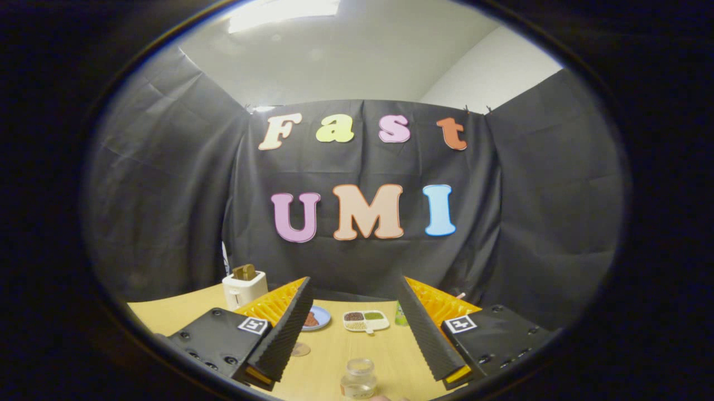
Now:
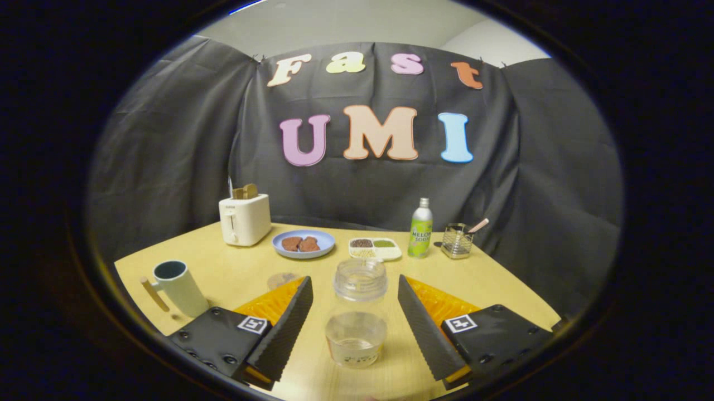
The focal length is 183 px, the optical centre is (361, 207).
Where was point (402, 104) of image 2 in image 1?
[389, 181]
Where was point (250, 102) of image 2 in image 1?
[242, 164]
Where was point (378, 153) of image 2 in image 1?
[366, 234]
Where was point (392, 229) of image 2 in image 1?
[381, 297]
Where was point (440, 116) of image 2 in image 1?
[425, 189]
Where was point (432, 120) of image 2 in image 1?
[417, 194]
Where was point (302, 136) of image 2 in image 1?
[293, 212]
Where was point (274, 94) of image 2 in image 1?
[265, 160]
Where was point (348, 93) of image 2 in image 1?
[338, 169]
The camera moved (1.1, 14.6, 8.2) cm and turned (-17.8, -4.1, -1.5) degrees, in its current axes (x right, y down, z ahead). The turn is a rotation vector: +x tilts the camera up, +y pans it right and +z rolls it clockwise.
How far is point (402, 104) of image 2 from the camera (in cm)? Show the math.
Match in image 1: (389, 181)
Lens distortion: too large to triangulate
Estimated depth ≈ 73.2 cm
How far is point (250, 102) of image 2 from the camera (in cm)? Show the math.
Match in image 1: (242, 164)
Lens distortion: too large to triangulate
Estimated depth ≈ 82.6 cm
